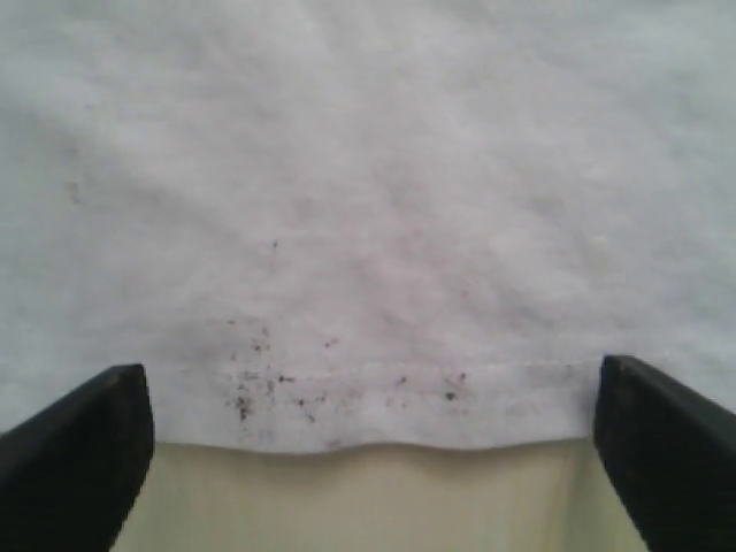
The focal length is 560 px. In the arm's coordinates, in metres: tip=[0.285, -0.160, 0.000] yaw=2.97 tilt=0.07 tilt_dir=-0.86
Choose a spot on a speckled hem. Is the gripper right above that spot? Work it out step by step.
Speckled hem: at (345, 403)
Where the gripper would land: (376, 367)
Gap right in the picture ≈ -0.008 m
Gap up in the picture ≈ -0.008 m
Picture right, in the arm's axes = (cos(yaw), sin(yaw)) = (cos(2.97), sin(2.97)) = (-0.985, 0.171)
Picture up, in the arm's axes = (-sin(yaw), cos(yaw)) = (-0.171, -0.985)
Move = gap right · picture right + gap up · picture up = -0.008 · (-0.985, 0.171) + (-0.008) · (-0.171, -0.985) = (0.009, 0.007) m
Goal = tip + move = (0.285, -0.160) + (0.009, 0.007) = (0.294, -0.153) m
Length of the move = √(0.009² + 0.007²) = 0.011 m
Lined up (within 0.02 m)? 0.011 < 0.02, so yes
